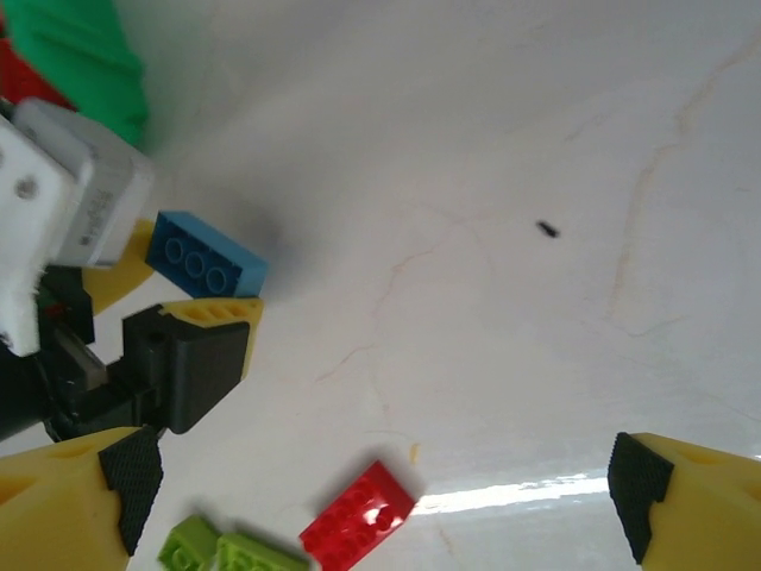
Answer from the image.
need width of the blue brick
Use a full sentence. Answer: The width of the blue brick is 34 mm.
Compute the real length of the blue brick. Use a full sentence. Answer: Measured end to end, the blue brick is approximately 64 mm.
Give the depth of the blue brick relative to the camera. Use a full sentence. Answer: The depth of the blue brick is 232 mm.
